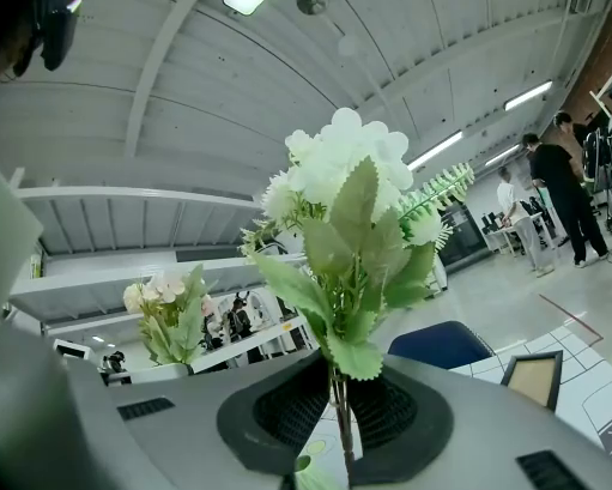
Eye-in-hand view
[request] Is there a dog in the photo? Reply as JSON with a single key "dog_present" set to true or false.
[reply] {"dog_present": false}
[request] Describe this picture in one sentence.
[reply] A bunch of pale flowers with green leaves stands close to the camera in a large white-ceilinged room, with another bunch of flowers behind it and several people in the background.
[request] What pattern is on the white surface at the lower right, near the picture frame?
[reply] A grid of dark lines
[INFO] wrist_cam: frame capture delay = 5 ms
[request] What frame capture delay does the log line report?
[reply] The log line reports a frame capture delay of 5 ms.
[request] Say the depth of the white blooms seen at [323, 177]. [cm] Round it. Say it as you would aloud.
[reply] Nine centimetres
